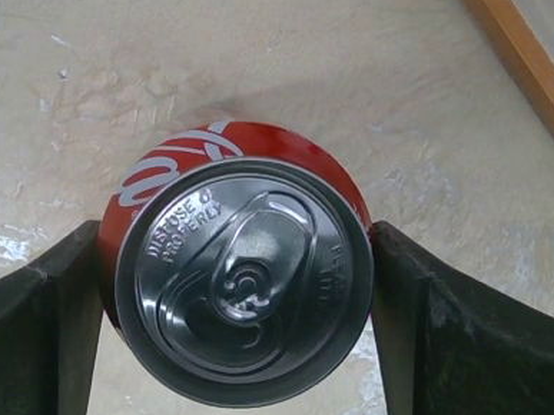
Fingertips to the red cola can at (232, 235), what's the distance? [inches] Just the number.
1.4
